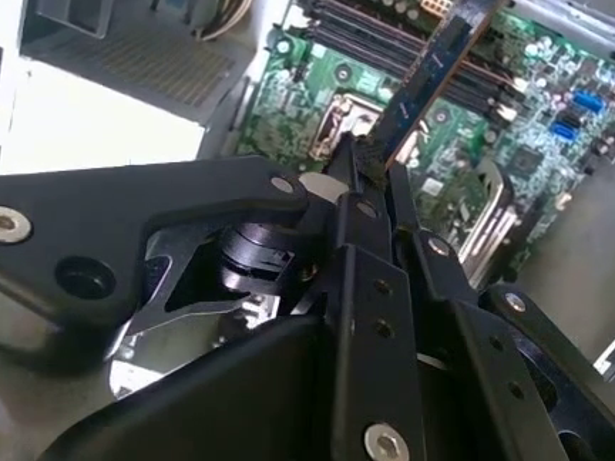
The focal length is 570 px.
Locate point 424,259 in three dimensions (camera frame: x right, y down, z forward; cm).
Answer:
(2.5, 0.6, 11.7)

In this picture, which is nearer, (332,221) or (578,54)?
(332,221)

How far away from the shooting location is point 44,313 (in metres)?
0.065

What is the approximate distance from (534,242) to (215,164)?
37.9 centimetres

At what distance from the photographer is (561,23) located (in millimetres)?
356

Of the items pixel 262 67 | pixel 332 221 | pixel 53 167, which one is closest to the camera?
pixel 332 221

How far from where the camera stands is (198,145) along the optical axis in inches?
10.22

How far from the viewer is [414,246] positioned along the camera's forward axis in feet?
0.401

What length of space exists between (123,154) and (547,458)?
0.764 feet

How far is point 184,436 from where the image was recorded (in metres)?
0.064

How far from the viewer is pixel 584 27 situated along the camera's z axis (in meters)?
0.356

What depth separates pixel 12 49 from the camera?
0.232 m

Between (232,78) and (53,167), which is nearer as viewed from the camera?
(53,167)

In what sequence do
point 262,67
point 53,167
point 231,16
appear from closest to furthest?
1. point 53,167
2. point 231,16
3. point 262,67

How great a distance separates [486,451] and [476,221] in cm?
29.0

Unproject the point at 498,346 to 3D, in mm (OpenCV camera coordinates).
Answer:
(31, 19, 91)

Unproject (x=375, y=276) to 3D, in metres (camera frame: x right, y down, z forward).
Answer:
(0.011, 0.008, 0.095)

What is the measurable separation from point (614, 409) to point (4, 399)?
0.297 ft

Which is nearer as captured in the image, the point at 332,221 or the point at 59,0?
the point at 332,221

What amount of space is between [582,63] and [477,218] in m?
0.131

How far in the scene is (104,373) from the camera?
7.2 centimetres

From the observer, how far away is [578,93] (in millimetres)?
365
